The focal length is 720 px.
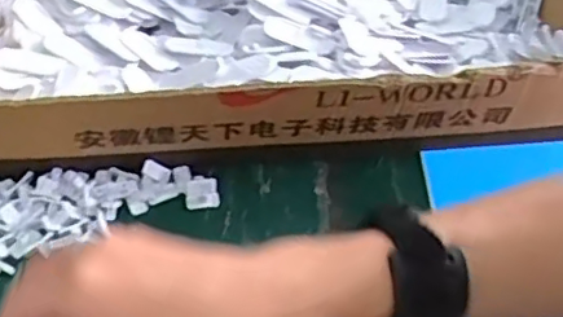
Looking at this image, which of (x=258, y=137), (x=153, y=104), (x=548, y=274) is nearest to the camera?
(x=548, y=274)

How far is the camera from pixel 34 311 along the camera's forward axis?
328mm

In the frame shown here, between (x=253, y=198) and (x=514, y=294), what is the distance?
0.569 feet

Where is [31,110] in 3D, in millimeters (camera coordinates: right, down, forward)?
(-143, -28, 406)

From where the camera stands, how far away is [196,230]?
0.454 m

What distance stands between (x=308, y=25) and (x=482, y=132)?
5.33 inches

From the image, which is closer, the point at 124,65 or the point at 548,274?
the point at 548,274

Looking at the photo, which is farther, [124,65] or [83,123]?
[124,65]

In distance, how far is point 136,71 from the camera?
1.564ft

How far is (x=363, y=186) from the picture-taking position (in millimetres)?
486

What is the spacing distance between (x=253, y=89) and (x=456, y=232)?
13.9 centimetres

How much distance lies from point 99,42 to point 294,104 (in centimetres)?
15.5

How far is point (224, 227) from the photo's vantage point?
453 millimetres

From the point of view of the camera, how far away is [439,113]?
0.459 m

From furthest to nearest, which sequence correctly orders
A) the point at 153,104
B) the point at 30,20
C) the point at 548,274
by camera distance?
1. the point at 30,20
2. the point at 153,104
3. the point at 548,274

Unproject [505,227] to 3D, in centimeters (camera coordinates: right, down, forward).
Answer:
(10.4, 3.1, 35.0)

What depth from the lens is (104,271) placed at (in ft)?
1.038

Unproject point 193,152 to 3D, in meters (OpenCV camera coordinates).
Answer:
(-0.056, -0.004, 0.460)

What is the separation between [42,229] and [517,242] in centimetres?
26.8

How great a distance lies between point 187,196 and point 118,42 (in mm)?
122

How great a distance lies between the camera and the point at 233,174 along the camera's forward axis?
0.472m

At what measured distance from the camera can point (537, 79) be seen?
0.443m

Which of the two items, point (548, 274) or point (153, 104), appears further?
point (153, 104)
